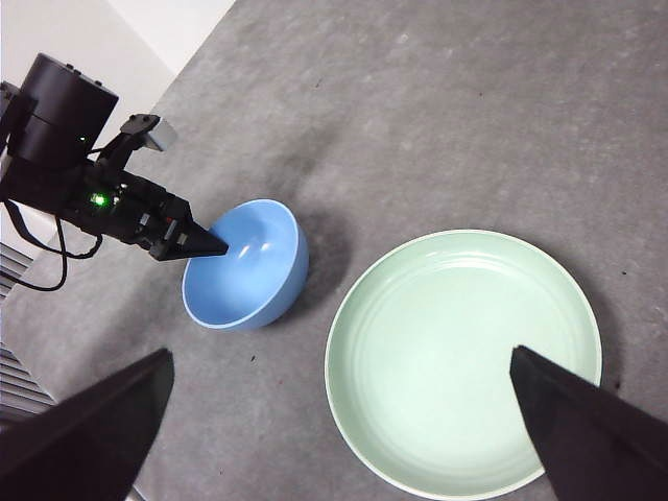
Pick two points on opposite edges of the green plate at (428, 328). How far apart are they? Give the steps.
Physical size ≈ 19.6 cm
Opposite edges: (385, 478), (531, 245)
Size in the image = √((531 − 385)² + (478 − 245)²) = 275 px
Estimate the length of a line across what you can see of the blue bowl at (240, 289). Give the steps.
Physical size ≈ 13.2 cm
Opposite edges: (210, 327), (289, 210)
Size in the image = √((289 − 210)² + (327 − 210)²) = 141 px
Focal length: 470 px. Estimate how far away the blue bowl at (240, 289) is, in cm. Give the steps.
Depth = focal length × physical size ÷ size in the image = 470 × 13.2 ÷ 141 = 44.0 cm
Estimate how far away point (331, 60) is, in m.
0.643
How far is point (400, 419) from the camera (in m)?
0.353
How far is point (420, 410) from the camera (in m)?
0.350
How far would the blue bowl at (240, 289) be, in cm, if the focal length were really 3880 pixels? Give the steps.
Depth = focal length × physical size ÷ size in the image = 3880 × 13.2 ÷ 141 = 363.2 cm
